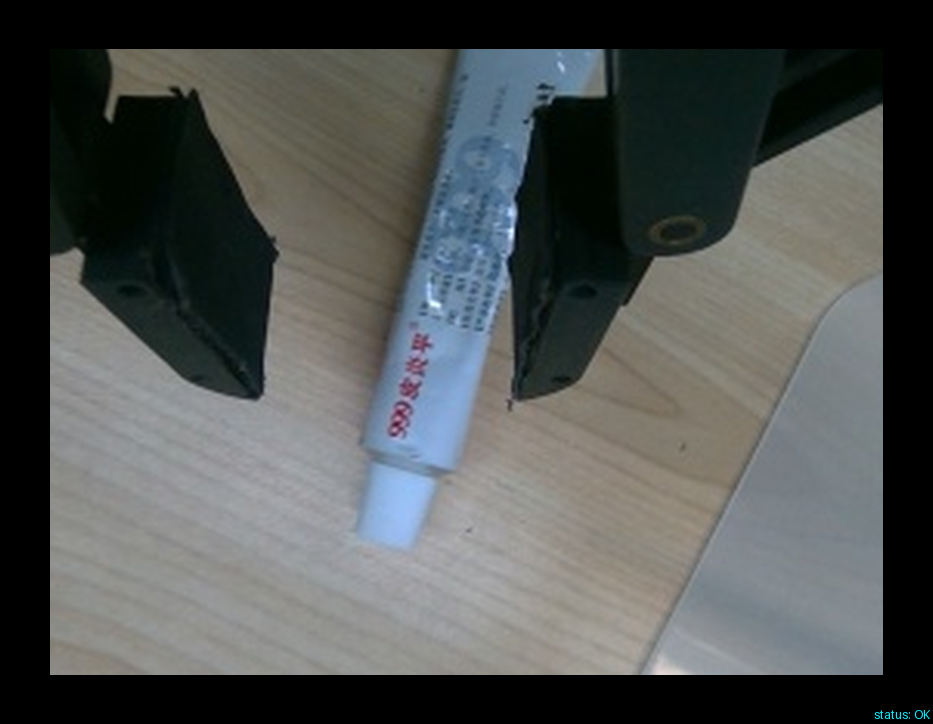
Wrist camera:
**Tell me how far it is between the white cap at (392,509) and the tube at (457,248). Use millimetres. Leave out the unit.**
57

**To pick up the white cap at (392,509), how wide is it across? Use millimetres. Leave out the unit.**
13

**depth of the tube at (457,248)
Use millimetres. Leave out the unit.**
143

